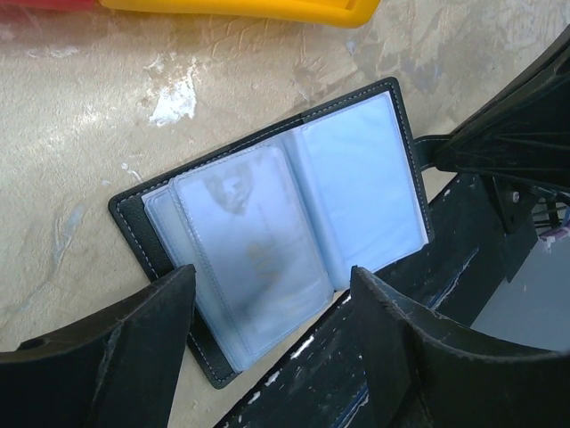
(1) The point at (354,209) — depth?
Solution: The point at (354,209) sits about 19.3 cm away.
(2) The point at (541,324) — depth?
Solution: The point at (541,324) sits about 35.8 cm away.
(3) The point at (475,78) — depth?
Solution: The point at (475,78) sits about 27.4 cm away.
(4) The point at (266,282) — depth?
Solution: The point at (266,282) sits about 16.9 cm away.
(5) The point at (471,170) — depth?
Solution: The point at (471,170) sits about 20.0 cm away.
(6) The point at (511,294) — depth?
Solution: The point at (511,294) sits about 31.8 cm away.
